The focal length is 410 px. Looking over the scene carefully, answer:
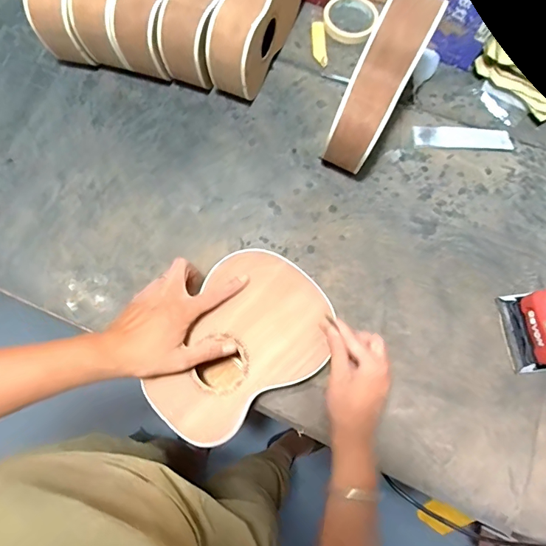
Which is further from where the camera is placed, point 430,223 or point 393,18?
point 430,223

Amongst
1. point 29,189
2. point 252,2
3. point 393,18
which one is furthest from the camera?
point 29,189

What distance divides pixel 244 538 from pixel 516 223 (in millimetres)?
565

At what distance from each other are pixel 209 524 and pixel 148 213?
1.348 ft

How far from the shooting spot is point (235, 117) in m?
0.66

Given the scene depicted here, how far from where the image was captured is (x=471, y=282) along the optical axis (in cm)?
59.3

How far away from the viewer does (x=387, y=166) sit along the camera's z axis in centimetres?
64.1

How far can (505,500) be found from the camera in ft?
1.67

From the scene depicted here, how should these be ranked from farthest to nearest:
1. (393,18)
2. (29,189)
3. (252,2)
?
1. (29,189)
2. (252,2)
3. (393,18)

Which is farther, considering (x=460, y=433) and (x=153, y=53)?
(x=153, y=53)

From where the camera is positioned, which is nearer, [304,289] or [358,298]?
[304,289]

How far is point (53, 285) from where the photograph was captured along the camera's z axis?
567mm

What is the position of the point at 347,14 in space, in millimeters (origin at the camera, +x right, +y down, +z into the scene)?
(131, -452, 717)

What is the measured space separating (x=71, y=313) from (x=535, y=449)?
0.64m

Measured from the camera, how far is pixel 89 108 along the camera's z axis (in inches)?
25.66

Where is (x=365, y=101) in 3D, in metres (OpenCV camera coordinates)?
(0.117, -0.216, 0.516)

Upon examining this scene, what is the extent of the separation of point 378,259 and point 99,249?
0.40m

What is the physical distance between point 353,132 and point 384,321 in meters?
0.26

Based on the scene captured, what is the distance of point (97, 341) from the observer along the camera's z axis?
0.42 metres

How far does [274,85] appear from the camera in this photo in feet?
2.22

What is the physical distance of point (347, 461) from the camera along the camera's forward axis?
1.359 ft

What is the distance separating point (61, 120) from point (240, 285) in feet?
1.35

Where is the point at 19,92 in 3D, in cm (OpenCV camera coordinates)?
(-41.0, -29.2, 66.2)
